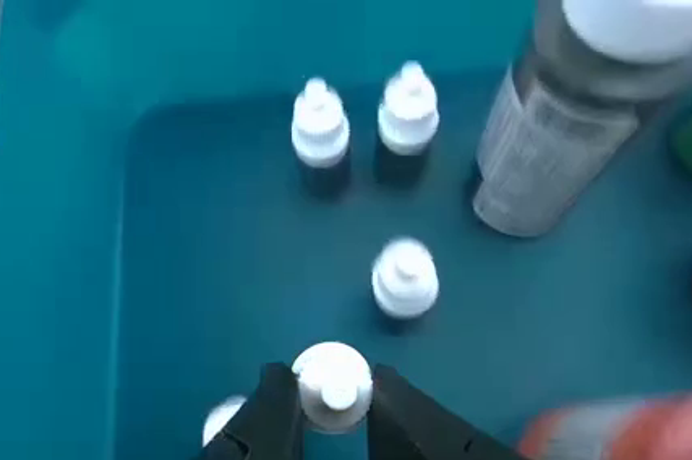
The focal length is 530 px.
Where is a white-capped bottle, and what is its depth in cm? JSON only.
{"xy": [615, 55], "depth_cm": 9.7}
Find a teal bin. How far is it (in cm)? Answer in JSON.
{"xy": [166, 269], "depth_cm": 19.0}
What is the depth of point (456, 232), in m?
0.179
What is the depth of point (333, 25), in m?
0.166
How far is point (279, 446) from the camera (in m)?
0.070
